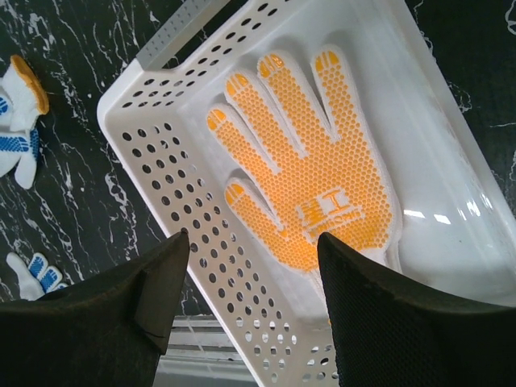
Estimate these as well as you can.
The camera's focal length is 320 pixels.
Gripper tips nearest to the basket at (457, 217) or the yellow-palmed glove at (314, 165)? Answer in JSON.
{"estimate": "yellow-palmed glove"}
